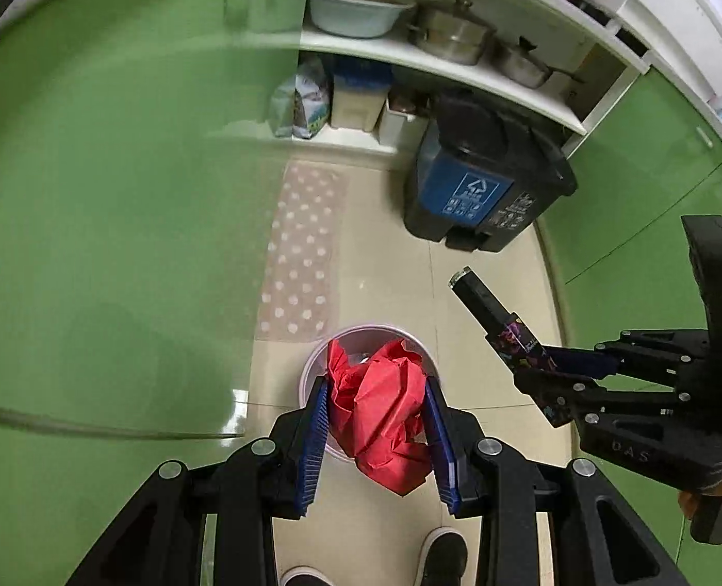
Prompt: Using depth, how far is point (466,148) from point (219,364)? (Unit: cm) Reply in plain English.
Response: A string stretched from point (466,148) to point (219,364) would measure 61.5 cm.

Prompt: Point (265,321) — depth? (Unit: cm) Reply in plain English.
Response: The camera sees point (265,321) at a depth of 74.6 cm.

Prompt: Of point (558,206) and point (382,370), is the latter farther from the camera?
Response: No.

Prompt: Distance of point (219,364) from the lens? (Unit: cm) Reply in plain English.
Response: Point (219,364) is at a depth of 40.0 cm.

Prompt: I want to know how far point (366,262) is from the camera. (Unit: cm) Reply in plain English.
Response: The distance from the camera to point (366,262) is 87.0 cm.

Prompt: What's the depth of point (250,471) in this frame? (Unit: cm) Reply in plain English.
Response: From the lens, point (250,471) is about 6.5 cm away.

Prompt: Is point (466,148) at less than 100 cm from the camera?
Response: Yes.

